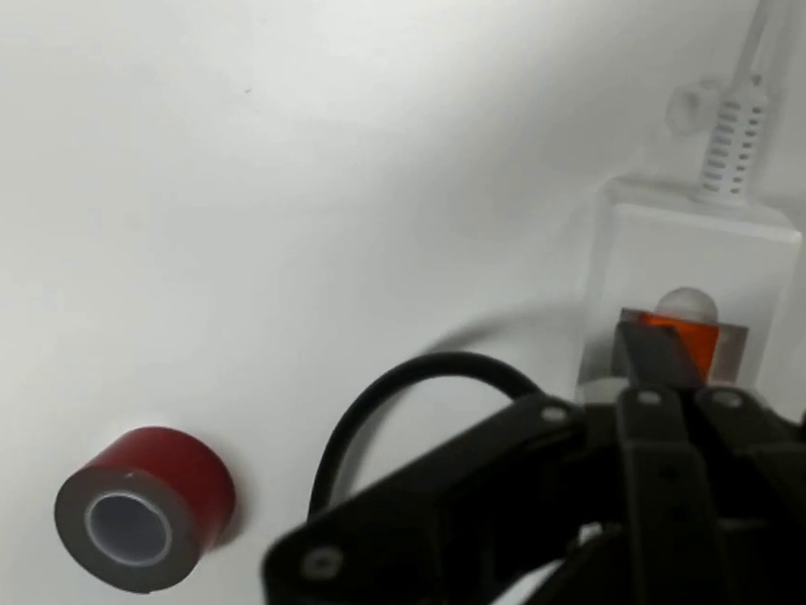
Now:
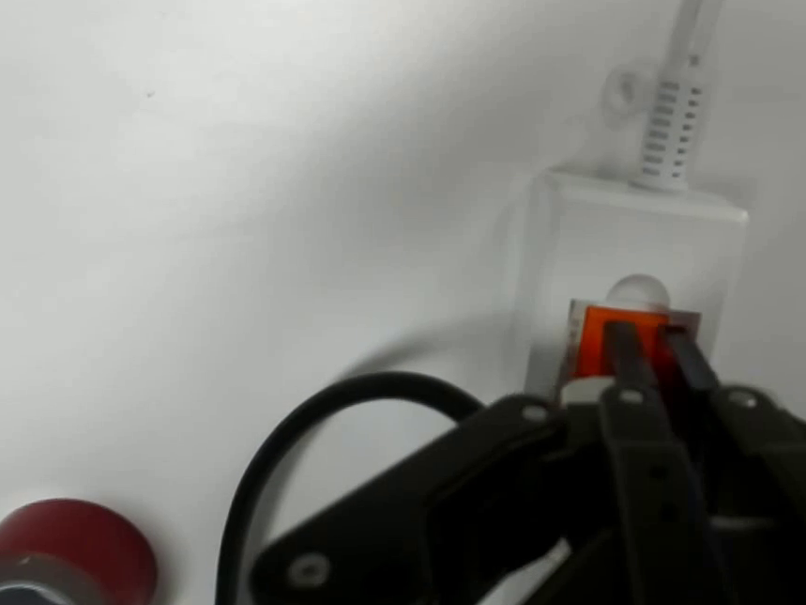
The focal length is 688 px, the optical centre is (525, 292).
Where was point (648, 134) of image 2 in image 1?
[710, 151]
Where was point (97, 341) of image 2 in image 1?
[202, 296]
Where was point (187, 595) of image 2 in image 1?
[258, 522]
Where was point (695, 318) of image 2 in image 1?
[743, 331]
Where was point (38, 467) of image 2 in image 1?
[147, 398]
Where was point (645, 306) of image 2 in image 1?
[695, 317]
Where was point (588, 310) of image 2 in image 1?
[641, 317]
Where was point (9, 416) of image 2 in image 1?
[128, 352]
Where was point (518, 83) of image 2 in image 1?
[591, 93]
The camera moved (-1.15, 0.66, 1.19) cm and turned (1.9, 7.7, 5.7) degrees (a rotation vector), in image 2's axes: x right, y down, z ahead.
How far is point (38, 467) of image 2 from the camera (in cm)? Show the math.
In image 1: (147, 398)
Lens distortion: small
Corrected for the turn = (147, 398) rotated by (-1.9, -7.7, -5.7) degrees = (28, 478)
Shift in y = 478 − 467 = 11 px
Pixels from centre = 478 − 292 = 186 px
Depth = (focal length × move down − pixels from centre × move ahead) / shift = (688 × 0.66 − 186 × 1.19) / 11 = (454.08 − 221.34) / 11 = 232.74 / 11 = 21.2 cm
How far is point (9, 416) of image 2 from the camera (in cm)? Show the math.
In image 1: (128, 352)
Lens distortion: small
Corrected for the turn = (128, 352) rotated by (-1.9, -7.7, -5.7) degrees = (2, 430)
Shift in y = 430 − 416 = 14 px
Pixels from centre = 430 − 292 = 138 px
Depth = (focal length × move down − pixels from centre × move ahead) / shift = (688 × 0.66 − 138 × 1.19) / 14 = (454.08 − 164.22) / 14 = 289.86 / 14 = 20.7 cm
